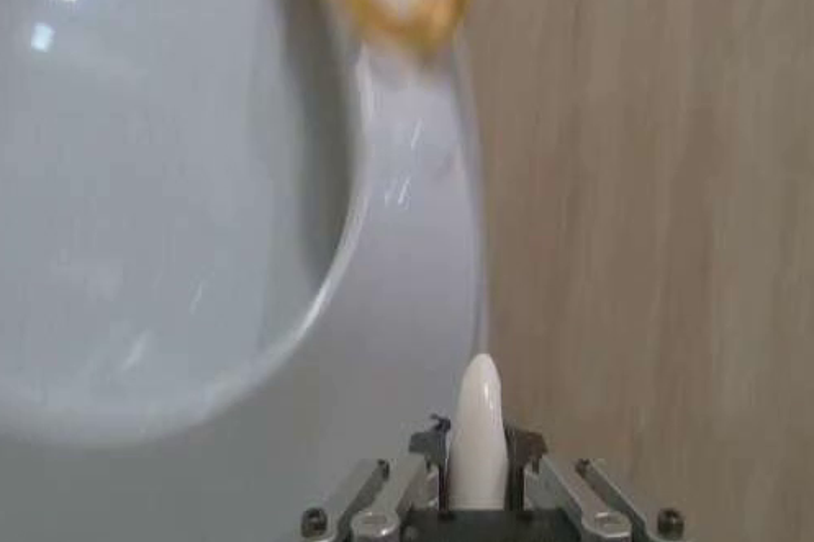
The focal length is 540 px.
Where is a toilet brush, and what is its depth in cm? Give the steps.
Position in the image: (479, 429)
Edge pixels: (451, 432), (503, 432)
Size in pixels = 503 − 451 = 52 px
Actual size ≈ 1.9 cm
Distance from the camera = focal length × actual size / size in pixels = 540 × 1.9 / 52 = 19.7 cm
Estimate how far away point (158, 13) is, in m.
0.269
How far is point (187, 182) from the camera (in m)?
0.265
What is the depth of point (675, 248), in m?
0.525
